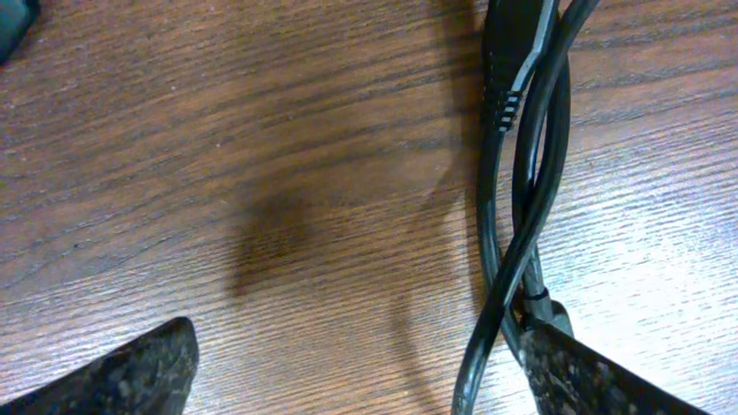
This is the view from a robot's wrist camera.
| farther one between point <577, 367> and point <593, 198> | point <593, 198> |
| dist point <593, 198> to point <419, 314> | 7 cm |
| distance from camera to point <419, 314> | 12 cm |
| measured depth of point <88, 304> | 11 cm |
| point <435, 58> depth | 11 cm |
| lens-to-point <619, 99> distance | 11 cm |
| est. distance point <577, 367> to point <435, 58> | 8 cm |
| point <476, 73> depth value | 11 cm |
